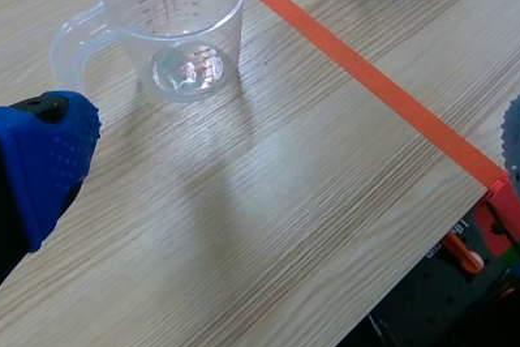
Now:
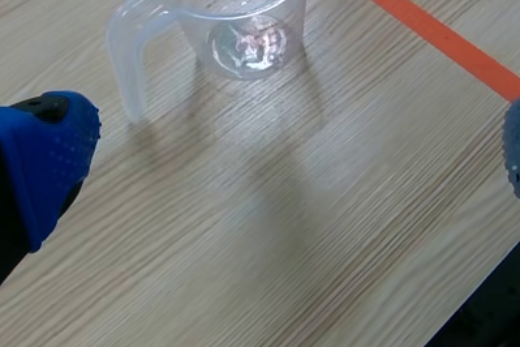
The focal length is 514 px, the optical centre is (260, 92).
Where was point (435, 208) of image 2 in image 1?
[349, 225]
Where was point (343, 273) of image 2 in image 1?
[259, 283]
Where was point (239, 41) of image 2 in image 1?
[178, 66]
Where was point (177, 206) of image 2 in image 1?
[107, 216]
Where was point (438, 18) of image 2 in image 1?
[363, 56]
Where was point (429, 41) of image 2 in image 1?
[354, 75]
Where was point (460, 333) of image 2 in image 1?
out of view
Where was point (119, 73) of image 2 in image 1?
[60, 86]
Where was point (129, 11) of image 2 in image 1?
[74, 27]
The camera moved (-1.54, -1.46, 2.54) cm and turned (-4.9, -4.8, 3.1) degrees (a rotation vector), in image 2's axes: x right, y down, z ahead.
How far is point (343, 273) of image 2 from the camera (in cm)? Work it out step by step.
Match in image 1: (259, 283)
Lens distortion: small
Without the rotation = (259, 283) rotated by (4.9, 4.8, -3.1) degrees = (311, 234)
Shift in y = 234 - 273 = -39 px
Pixels from centre = 234 - 92 = 142 px
Depth = (focal length · move down - pixels from centre · move ahead) / shift = (514 · (-1.46) - 142 · 2.54) / (-39) = (-750.44 - 360.68) / (-39) = -1111.12 / (-39) = 28.5 cm
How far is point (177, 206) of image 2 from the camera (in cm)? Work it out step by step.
Match in image 1: (107, 216)
Lens distortion: small
Without the rotation = (107, 216) rotated by (4.9, 4.8, -3.1) degrees = (160, 175)
Shift in y = 175 - 206 = -31 px
Pixels from centre = 175 - 92 = 83 px
Depth = (focal length · move down - pixels from centre · move ahead) / shift = (514 · (-1.46) - 83 · 2.54) / (-31) = (-750.44 - 210.82) / (-31) = -961.26 / (-31) = 31.0 cm
